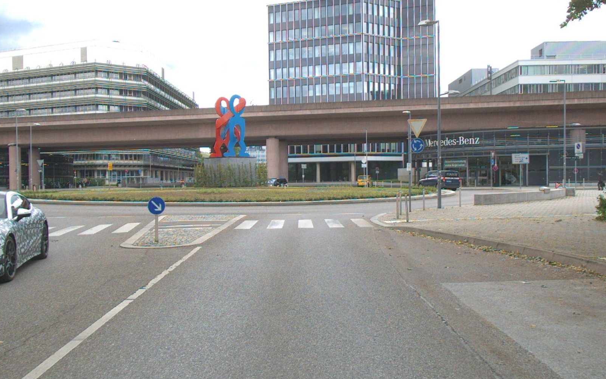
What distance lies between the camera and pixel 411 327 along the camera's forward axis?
650 cm

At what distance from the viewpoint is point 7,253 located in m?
9.54

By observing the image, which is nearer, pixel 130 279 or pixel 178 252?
pixel 130 279

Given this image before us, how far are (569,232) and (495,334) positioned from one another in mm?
9112

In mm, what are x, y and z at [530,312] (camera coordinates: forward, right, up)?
(7136, 2633, -1349)

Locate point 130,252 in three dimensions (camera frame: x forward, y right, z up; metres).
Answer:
(12.99, -3.67, -1.29)

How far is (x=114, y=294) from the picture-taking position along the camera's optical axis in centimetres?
804

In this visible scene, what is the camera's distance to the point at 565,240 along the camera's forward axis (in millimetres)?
12707

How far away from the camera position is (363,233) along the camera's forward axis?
57.2ft

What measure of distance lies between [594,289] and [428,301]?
2.42 metres

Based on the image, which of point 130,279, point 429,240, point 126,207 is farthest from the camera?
point 126,207

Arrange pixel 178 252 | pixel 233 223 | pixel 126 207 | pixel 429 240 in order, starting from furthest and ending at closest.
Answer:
pixel 126 207
pixel 233 223
pixel 429 240
pixel 178 252

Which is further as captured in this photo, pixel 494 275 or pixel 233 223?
pixel 233 223

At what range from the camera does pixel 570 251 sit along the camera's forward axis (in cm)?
1094

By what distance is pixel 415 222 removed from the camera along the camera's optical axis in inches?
809

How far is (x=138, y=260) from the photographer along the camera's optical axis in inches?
453

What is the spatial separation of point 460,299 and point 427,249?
5.54 meters

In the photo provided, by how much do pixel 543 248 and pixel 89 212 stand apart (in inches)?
938

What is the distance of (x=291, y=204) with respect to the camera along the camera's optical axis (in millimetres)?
34232

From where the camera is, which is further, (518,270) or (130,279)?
(518,270)

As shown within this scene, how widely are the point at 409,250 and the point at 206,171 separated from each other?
39137 millimetres

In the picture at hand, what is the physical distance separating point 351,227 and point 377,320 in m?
12.6

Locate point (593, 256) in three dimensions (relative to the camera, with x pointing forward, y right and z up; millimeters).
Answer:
(10211, 4812, -1055)
